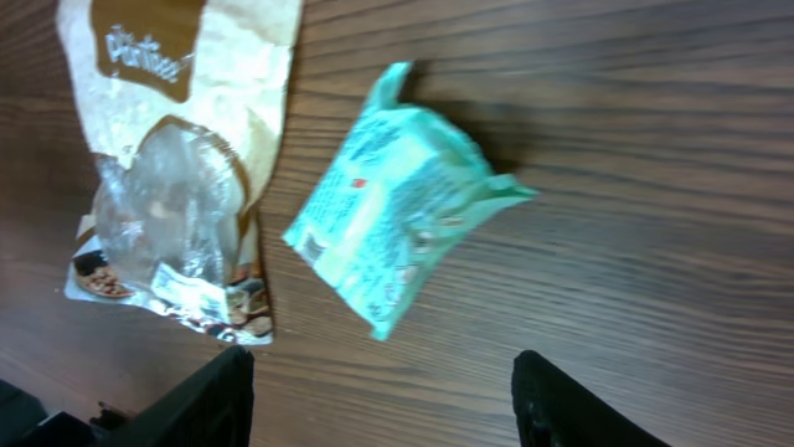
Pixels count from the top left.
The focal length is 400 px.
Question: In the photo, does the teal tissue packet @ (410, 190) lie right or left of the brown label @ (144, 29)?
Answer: right

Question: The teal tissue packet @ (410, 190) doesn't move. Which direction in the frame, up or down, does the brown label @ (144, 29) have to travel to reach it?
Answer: down

